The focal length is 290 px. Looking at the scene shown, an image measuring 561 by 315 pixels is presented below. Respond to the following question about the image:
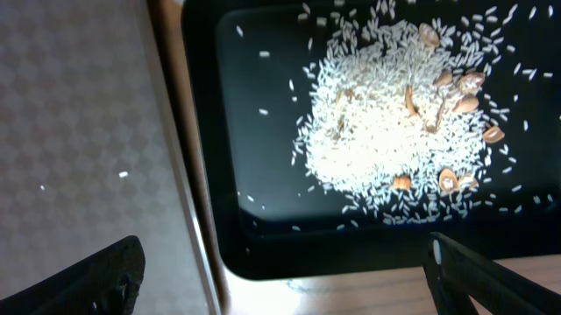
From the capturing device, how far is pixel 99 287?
2.94 inches

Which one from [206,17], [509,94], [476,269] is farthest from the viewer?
[509,94]

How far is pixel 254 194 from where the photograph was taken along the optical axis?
0.22 m

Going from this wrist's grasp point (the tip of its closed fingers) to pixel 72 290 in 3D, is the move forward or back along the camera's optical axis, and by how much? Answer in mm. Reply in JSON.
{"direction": "back", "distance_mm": 29}

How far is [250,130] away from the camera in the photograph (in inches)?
8.12

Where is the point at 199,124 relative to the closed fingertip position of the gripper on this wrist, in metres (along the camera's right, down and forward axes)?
(-0.047, -0.054, 0.076)

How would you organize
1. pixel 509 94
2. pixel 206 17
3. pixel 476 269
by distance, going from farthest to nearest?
pixel 509 94
pixel 206 17
pixel 476 269

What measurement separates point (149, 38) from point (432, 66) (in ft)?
0.63

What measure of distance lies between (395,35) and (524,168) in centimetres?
14.3

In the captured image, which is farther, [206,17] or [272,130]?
[272,130]

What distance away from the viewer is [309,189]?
0.712ft

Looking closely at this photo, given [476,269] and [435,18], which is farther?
[435,18]

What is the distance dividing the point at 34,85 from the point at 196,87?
0.12 m

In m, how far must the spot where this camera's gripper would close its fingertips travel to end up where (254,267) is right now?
0.11

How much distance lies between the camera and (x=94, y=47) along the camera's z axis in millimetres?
192

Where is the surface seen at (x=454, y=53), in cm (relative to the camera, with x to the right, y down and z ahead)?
(12.1, -7.0, 19.3)

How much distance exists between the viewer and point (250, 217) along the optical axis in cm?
22.3

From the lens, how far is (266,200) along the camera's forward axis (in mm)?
219

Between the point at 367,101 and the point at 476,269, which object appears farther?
the point at 367,101

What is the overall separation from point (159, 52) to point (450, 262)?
0.658ft

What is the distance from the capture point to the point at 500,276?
0.06 m

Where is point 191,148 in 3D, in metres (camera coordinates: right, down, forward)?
(-0.064, -0.006, 0.209)

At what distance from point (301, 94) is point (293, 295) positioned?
0.17 meters

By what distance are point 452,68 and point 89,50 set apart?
0.819 feet

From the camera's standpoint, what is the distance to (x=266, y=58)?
0.20 meters

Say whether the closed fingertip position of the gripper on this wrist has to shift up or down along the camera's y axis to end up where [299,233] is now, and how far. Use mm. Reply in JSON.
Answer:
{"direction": "down", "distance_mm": 26}

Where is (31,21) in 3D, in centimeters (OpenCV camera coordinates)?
(-16.4, -9.0, 18.8)
